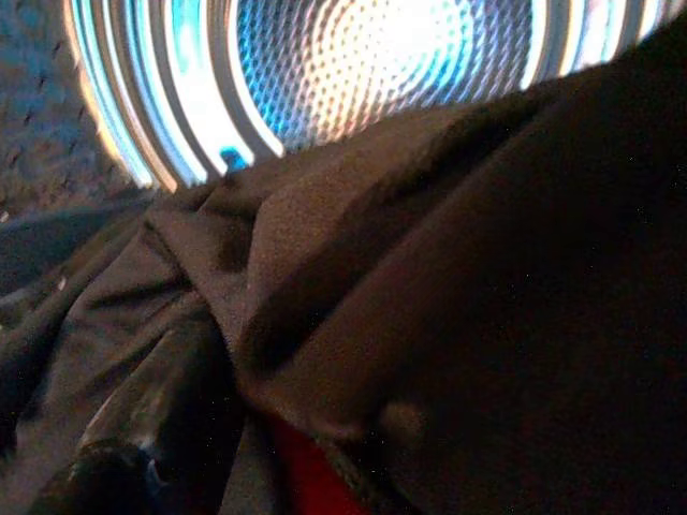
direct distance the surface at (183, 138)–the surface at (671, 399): 20.3 in
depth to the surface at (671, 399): 2.2 in
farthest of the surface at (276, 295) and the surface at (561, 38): the surface at (561, 38)
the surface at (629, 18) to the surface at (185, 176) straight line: 18.8 in
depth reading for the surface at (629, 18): 15.7 in
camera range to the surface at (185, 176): 19.6 in
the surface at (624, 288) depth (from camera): 2.4 in
